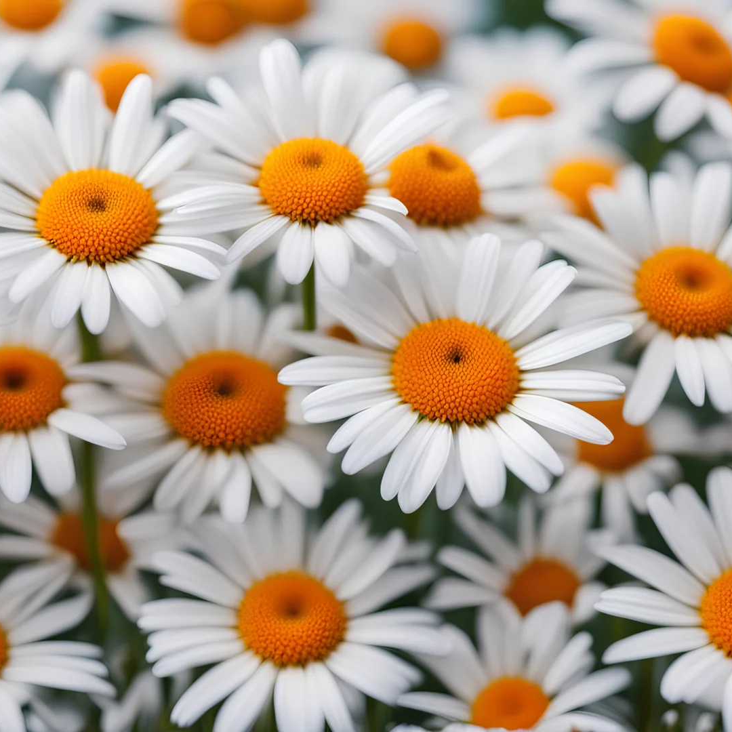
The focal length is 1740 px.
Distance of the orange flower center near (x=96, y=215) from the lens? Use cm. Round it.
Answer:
It's 26 centimeters away.
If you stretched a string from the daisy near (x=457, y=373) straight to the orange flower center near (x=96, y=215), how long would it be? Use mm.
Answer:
About 58 millimeters, straight-line.
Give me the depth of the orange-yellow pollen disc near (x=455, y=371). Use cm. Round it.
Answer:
Depth: 26 centimeters.
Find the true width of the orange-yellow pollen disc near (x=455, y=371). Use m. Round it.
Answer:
About 0.02 meters, judging by the image.
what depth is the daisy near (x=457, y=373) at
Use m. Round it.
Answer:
Around 0.26 meters.
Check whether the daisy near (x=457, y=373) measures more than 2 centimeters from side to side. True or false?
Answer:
True.
